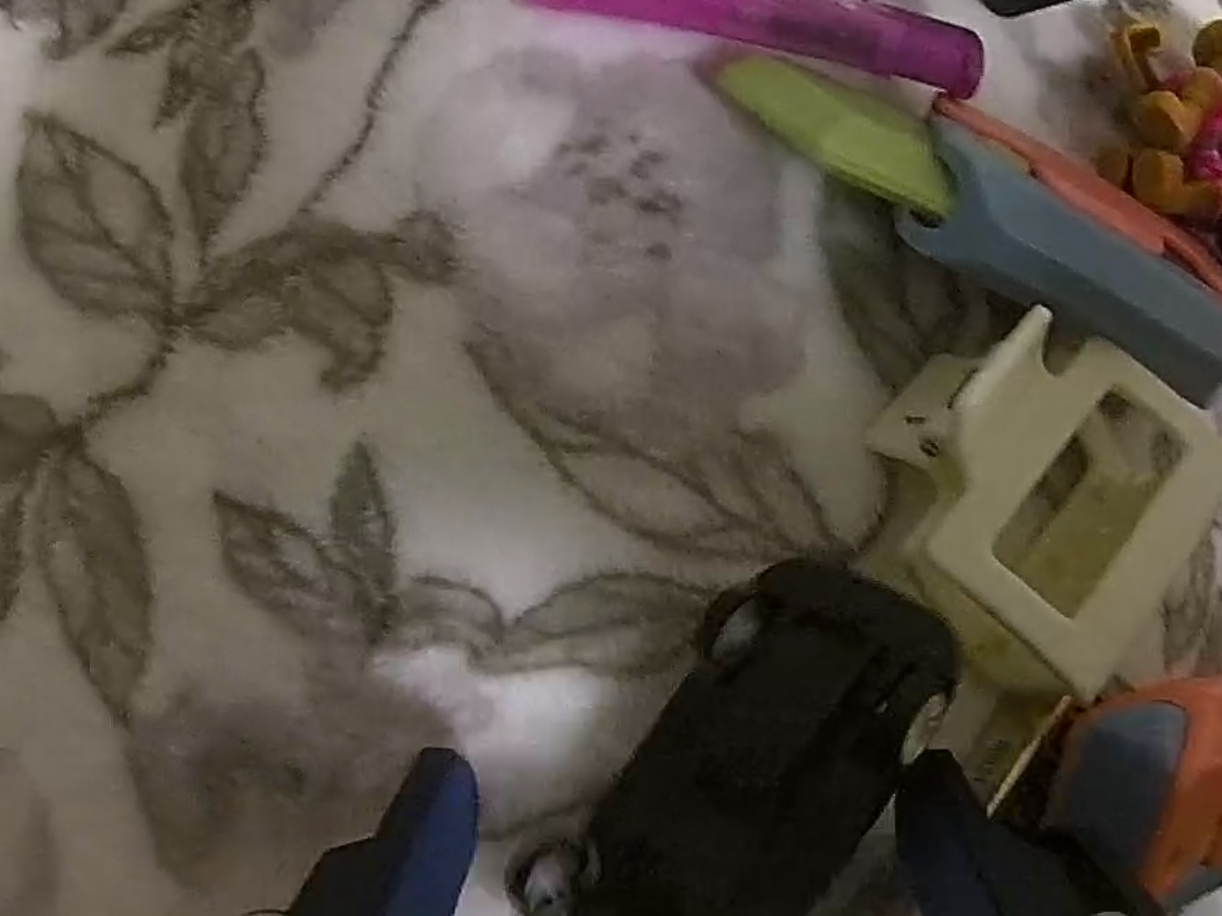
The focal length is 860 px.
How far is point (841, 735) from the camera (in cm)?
10.9
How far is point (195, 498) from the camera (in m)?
0.117
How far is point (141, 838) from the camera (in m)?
0.110
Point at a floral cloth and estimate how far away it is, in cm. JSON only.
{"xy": [148, 357], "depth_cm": 11.7}
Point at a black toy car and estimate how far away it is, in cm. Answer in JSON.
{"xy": [669, 915], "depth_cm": 10.3}
